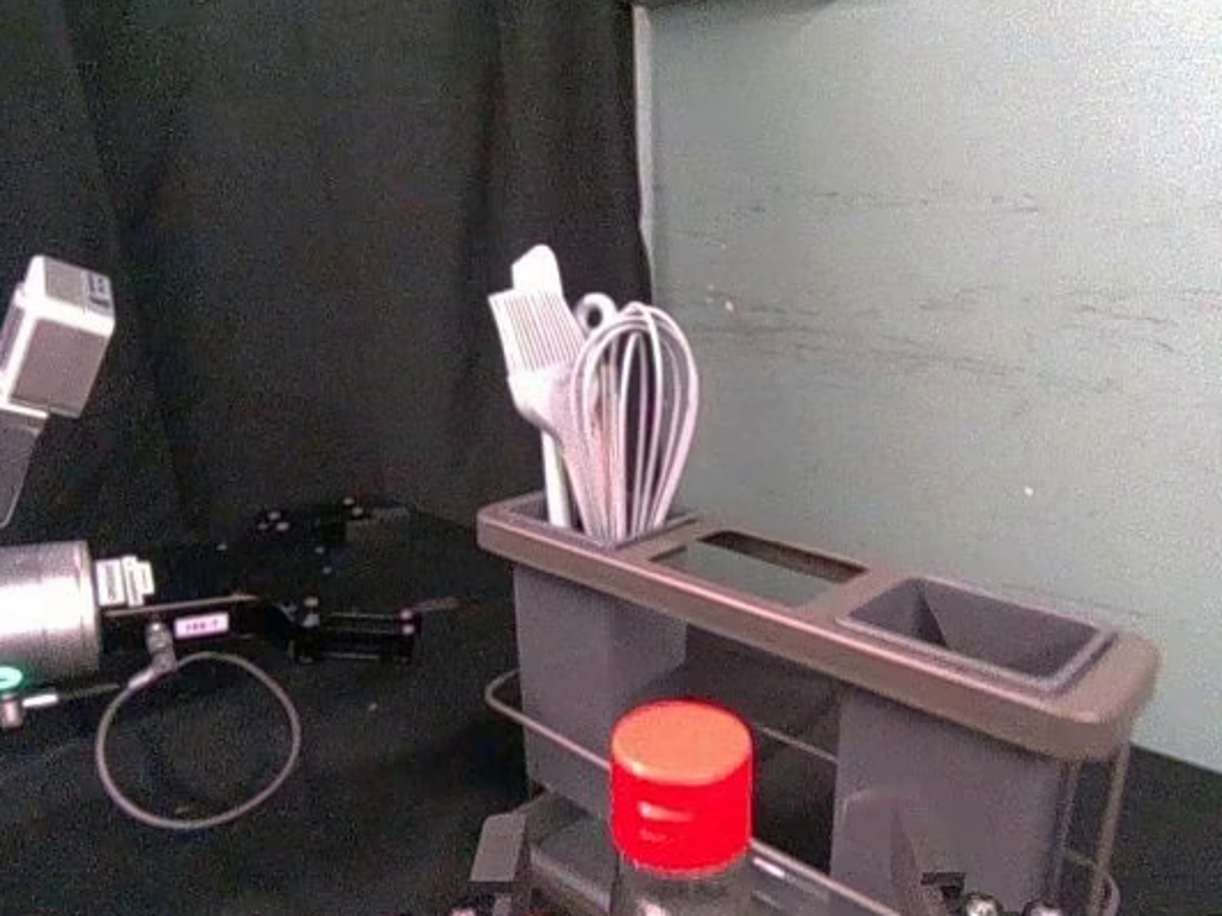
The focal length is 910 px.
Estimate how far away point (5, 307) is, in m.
0.68
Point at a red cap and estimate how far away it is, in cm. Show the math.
Pixel: (680, 756)
Edges: (681, 700), (681, 871)
Size in pixels = 871 - 700 = 171 px
Physical size ≈ 3.6 cm
Distance from the camera = focal length × physical size / size in pixels = 910 × 3.6 / 171 = 19.2 cm
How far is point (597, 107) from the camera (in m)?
0.88
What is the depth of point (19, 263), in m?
0.68
